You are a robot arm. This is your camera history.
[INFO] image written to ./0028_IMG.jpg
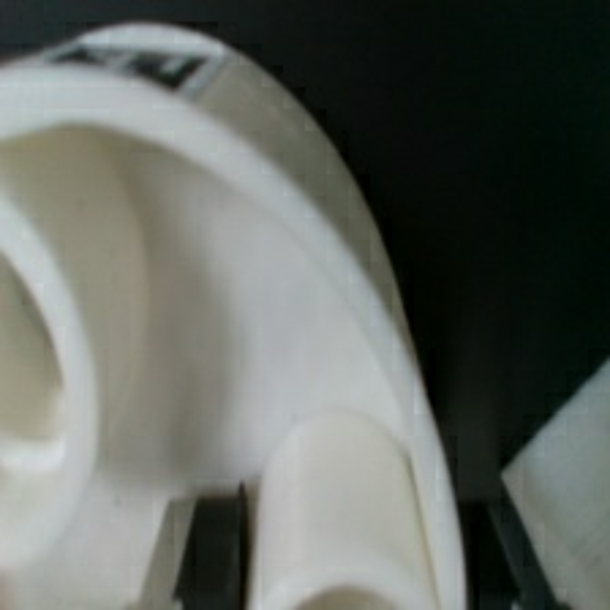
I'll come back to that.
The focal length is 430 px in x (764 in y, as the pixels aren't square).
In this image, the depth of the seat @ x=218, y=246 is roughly 2.7 inches.
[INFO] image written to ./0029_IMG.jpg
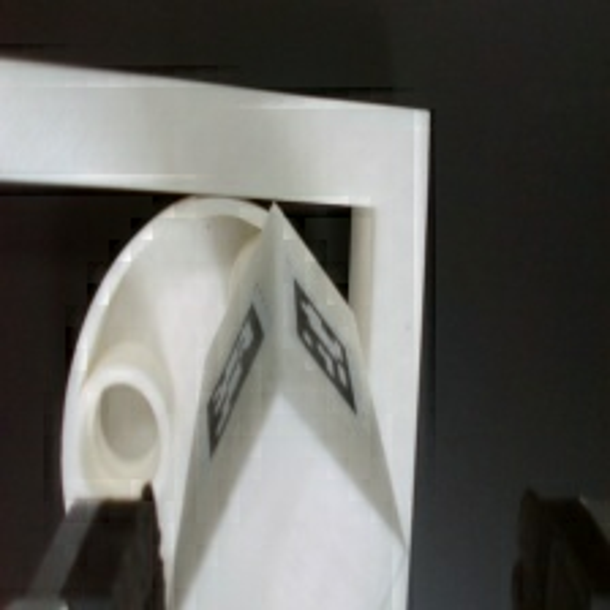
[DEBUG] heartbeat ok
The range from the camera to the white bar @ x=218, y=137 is 5.4 inches.
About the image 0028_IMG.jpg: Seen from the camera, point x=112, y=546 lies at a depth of 3.2 inches.
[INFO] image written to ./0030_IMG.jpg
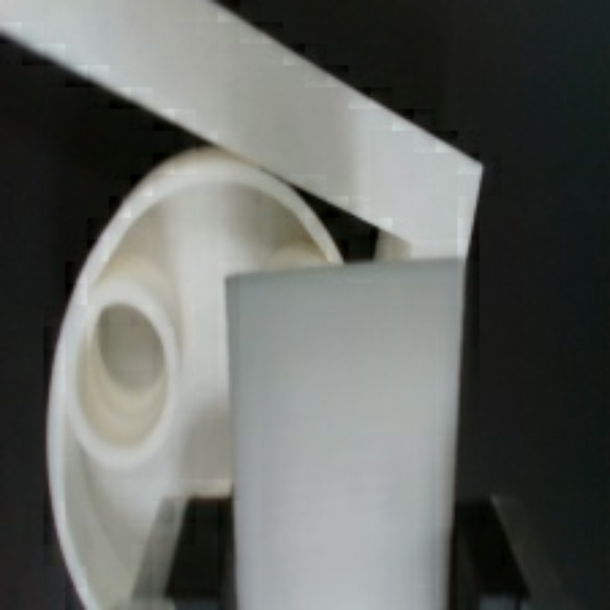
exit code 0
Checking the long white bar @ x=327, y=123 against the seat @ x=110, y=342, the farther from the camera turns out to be the seat.
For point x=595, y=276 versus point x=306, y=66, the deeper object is point x=595, y=276.
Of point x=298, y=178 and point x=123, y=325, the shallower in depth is point x=298, y=178.
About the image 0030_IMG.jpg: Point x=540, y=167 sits 7.2 inches from the camera.
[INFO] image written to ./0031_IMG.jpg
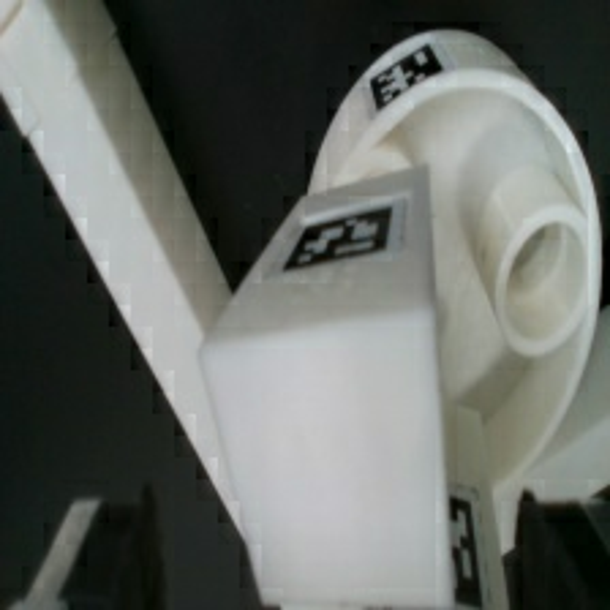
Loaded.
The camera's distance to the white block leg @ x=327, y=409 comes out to 2.5 inches.
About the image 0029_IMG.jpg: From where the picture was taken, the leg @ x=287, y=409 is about 3.1 inches away.
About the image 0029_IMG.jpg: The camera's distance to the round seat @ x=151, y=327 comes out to 6.3 inches.
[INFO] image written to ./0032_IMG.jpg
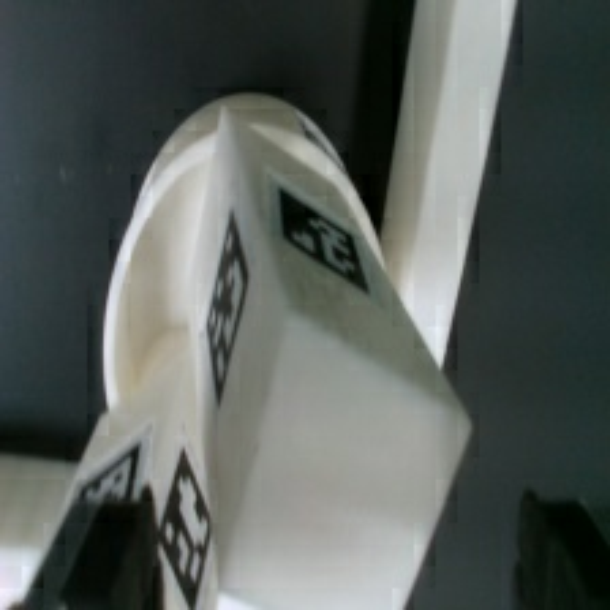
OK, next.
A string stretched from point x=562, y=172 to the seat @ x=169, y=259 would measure 6.7 inches.
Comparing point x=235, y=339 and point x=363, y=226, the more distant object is point x=363, y=226.
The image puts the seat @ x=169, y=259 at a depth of 6.4 inches.
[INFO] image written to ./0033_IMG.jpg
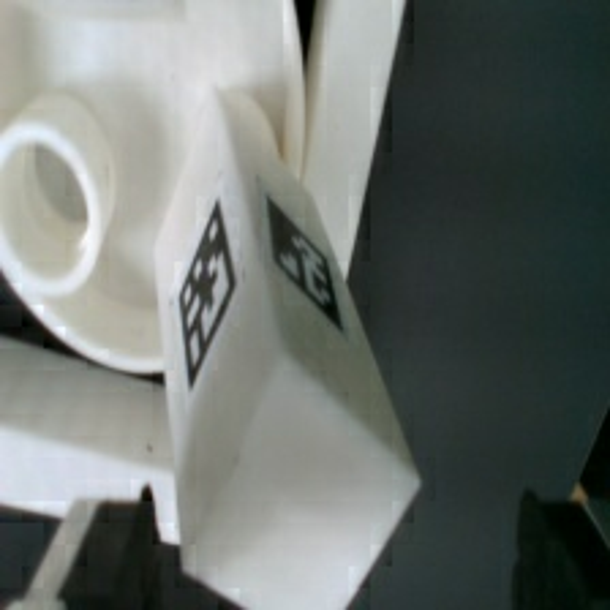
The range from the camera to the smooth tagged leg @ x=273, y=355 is 3.1 inches.
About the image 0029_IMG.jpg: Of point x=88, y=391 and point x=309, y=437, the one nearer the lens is point x=309, y=437.
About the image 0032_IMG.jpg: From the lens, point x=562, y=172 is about 7.6 inches away.
